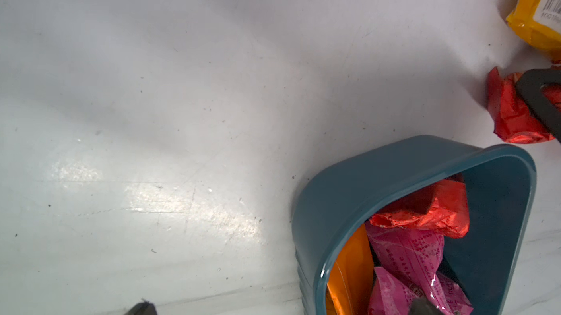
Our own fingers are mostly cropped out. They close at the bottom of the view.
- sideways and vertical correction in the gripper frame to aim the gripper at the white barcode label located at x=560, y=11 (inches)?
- It's 7.5 in to the right and 3.6 in up in the gripper's frame.
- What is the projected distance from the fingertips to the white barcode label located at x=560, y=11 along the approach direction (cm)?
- Around 13.3 cm forward.
